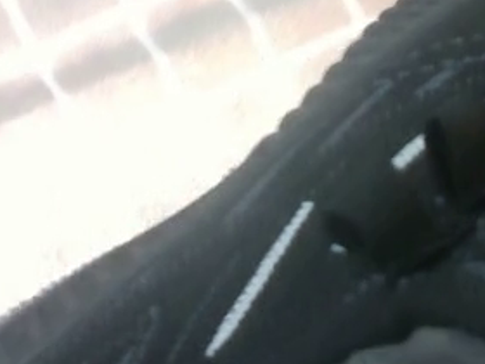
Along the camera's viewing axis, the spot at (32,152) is thirty-nine centimetres out.
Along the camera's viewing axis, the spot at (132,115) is forty centimetres out.
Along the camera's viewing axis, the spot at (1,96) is forty centimetres out.
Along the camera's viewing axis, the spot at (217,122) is forty centimetres out.
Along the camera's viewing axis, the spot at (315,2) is forty-two centimetres out.
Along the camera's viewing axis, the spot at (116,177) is forty centimetres out.
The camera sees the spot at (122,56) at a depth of forty centimetres.
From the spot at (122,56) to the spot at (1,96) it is five centimetres.
